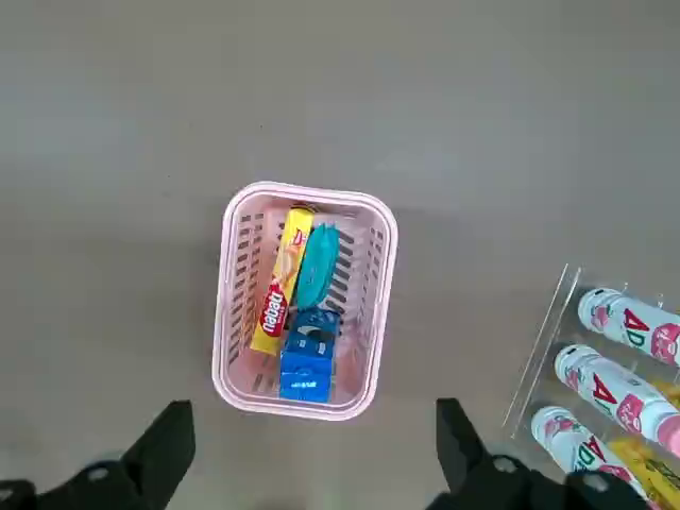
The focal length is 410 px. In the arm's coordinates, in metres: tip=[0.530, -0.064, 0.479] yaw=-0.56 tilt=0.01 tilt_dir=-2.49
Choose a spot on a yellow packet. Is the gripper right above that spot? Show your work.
Yellow packet: pixel (299, 222)
Spot straight below the gripper: (338, 254)
Gap right in the picture ≈ -0.049 m
Gap up in the picture ≈ 0.050 m
Picture right, in the arm's axes = (cos(yaw), sin(yaw)) = (cos(-0.56), sin(-0.56)) = (0.847, -0.531)
Picture up, in the arm's axes = (-sin(yaw), cos(yaw)) = (0.531, 0.847)
Move = gap right × picture right + gap up × picture up = -0.049 × (0.847, -0.531) + 0.050 × (0.531, 0.847) = (-0.015, 0.068) m
Target = tip + move = (0.530, -0.064) + (-0.015, 0.068) = (0.515, 0.004) m
Length of the move = √((-0.015)² + 0.068²) = 0.070 m
Lined up (within 0.02 m)? 0.070 ≥ 0.02, so no
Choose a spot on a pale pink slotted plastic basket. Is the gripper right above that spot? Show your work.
Pale pink slotted plastic basket: pixel (244, 372)
Spot straight below the gripper: (338, 254)
Gap right in the picture ≈ -0.125 m
Gap up in the picture ≈ -0.149 m
Picture right, in the arm's axes = (cos(yaw), sin(yaw)) = (cos(-0.56), sin(-0.56)) = (0.847, -0.531)
Picture up, in the arm's axes = (-sin(yaw), cos(yaw)) = (0.531, 0.847)
Move = gap right × picture right + gap up × picture up = -0.125 × (0.847, -0.531) + (-0.149) × (0.531, 0.847) = (-0.185, -0.060) m
Target = tip + move = (0.530, -0.064) + (-0.185, -0.060) = (0.345, -0.124) m
Length of the move = √((-0.185)² + (-0.060)²) = 0.194 m
Lined up (within 0.02 m)? 0.194 ≥ 0.02, so no
